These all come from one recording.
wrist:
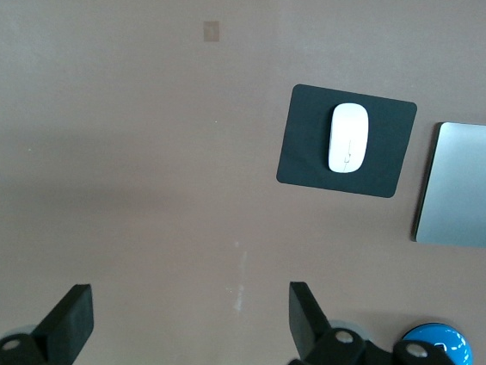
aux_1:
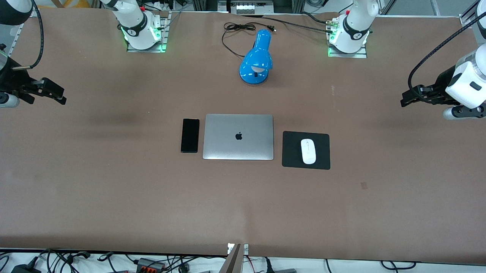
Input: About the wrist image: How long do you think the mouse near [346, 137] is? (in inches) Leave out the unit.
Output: 4.3
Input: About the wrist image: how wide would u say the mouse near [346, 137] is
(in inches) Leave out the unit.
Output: 2.4
